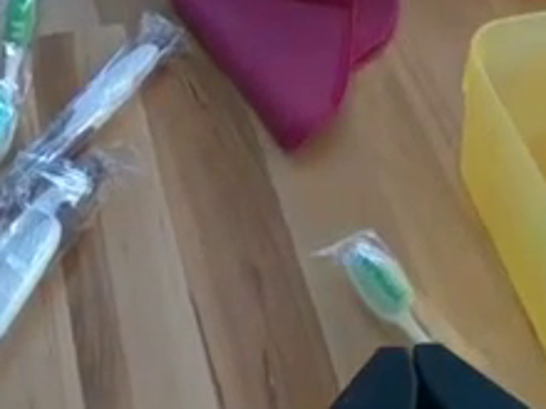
The camera is separated from the spot at pixel (291, 202) by 329mm.
The z-distance from the camera to the spot at pixel (539, 308) is 285mm.
The spot at pixel (460, 239) lies at roughly 319mm from the camera.
The spot at pixel (65, 345) appears at a camera distance of 293mm.
